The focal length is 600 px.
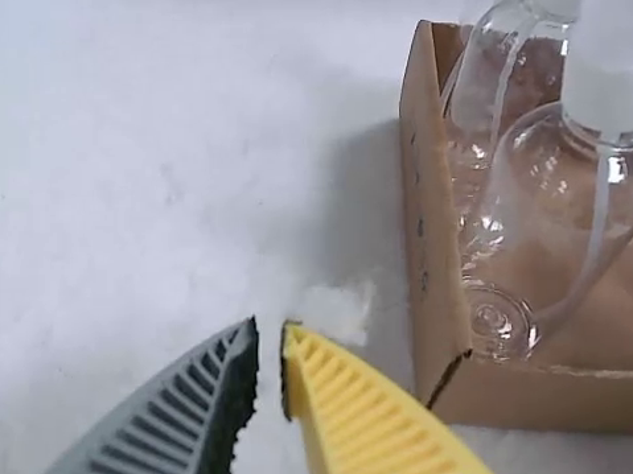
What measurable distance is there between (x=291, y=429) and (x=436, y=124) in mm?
111

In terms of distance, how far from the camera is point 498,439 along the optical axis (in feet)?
0.63

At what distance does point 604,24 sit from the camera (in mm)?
114

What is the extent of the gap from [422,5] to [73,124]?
7.32 inches

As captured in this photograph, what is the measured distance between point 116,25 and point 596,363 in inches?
9.79

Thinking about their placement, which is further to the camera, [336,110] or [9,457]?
[336,110]

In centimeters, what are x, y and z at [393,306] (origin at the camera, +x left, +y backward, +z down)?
(-2.7, -21.5, 2.5)

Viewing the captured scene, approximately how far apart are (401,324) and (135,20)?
7.58 inches

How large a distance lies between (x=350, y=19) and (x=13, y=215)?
0.18 metres

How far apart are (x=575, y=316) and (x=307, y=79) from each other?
0.486 ft

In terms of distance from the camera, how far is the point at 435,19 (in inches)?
12.02

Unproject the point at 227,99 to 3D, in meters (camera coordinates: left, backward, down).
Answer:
(0.039, -0.259, -0.060)

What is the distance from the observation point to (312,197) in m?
0.24

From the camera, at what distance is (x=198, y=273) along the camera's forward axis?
0.697 ft

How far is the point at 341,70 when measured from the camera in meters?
0.28

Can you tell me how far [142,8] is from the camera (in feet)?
0.95

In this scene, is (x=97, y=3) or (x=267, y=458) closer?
(x=267, y=458)

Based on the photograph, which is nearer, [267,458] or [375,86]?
[267,458]

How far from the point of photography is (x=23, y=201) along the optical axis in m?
0.22

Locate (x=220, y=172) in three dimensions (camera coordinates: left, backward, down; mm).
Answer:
(39, -237, -26)

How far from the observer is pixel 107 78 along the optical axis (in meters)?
0.26
